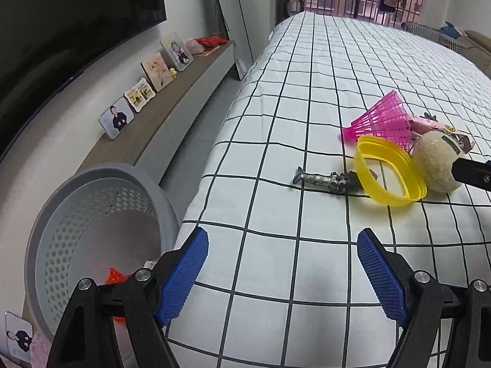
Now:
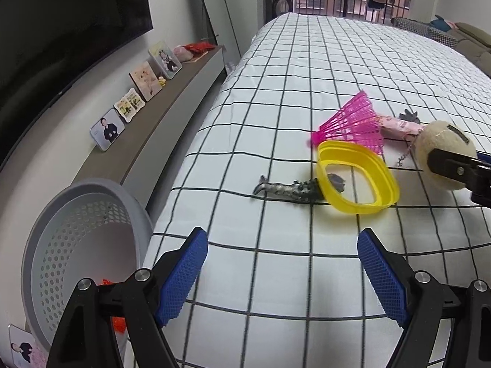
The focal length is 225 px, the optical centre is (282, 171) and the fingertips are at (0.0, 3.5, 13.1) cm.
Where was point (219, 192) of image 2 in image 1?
[257, 180]
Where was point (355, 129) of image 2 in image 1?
[386, 126]
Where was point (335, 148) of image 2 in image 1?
[370, 143]
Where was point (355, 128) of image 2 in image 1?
[386, 125]
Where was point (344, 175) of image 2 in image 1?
[375, 169]
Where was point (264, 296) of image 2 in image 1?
[305, 283]
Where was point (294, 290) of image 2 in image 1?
[335, 277]
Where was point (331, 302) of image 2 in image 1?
[368, 288]
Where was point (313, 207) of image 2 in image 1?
[348, 198]
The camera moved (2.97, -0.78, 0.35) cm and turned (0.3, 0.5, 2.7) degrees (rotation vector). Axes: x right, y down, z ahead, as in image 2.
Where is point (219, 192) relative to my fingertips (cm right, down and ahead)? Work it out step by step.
In image 1: (257, 180)
Lens distortion: small
With the camera's turn undone = (257, 180) rotated by (-0.3, -0.5, -2.7) degrees = (255, 182)
Parallax in x = 255 - 219 = 36 px
Pixels from centre = 255 - 282 = -27 px
Depth = (focal length · move right - pixels from centre · move ahead) / parallax = (225 · 2.97 - (-27) · 0.35) / 36 = (668.25 - (-9.45)) / 36 = 677.7 / 36 = 18.8 cm
Right of the camera = (x - centre x) · depth / focal length = (219 - 282) · 18.8 / 225 = -5.3 cm
Down from the camera = (y - centre y) · depth / focal length = (192 - 171) · 18.8 / 225 = 1.8 cm
Offset = (right, down, depth) - fingertips = (-5.3, 1.8, 18.8) - (0.0, 3.5, 13.1) = (-5.3, -1.7, 5.7) cm
Between the fingers? no
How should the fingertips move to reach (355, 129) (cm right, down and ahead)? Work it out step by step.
In image 1: (386, 126)
Lens distortion: too large to triangulate
Depth ≈ 19.5 cm
Right of the camera ≈ 6.7 cm
Down from the camera ≈ -3.9 cm
Offset = (right, down, depth) - fingertips = (6.7, -3.9, 19.5) - (0.0, 3.5, 13.1) = (6.7, -7.4, 6.4) cm
Between the fingers? no
